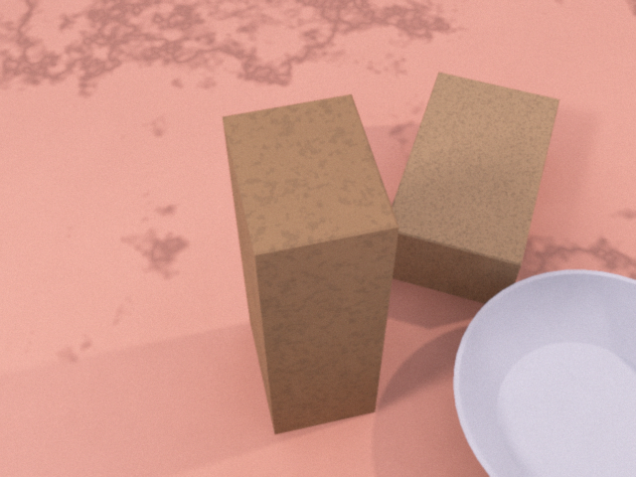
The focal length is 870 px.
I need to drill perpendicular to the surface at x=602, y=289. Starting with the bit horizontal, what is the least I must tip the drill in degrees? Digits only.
30
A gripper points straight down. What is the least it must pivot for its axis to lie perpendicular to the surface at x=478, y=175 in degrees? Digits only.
0
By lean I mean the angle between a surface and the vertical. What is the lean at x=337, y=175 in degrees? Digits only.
90
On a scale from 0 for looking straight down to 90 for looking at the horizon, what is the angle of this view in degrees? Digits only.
35
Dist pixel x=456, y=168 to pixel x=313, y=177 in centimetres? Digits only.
15.2
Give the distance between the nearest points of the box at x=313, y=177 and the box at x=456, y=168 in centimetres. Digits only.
2.4
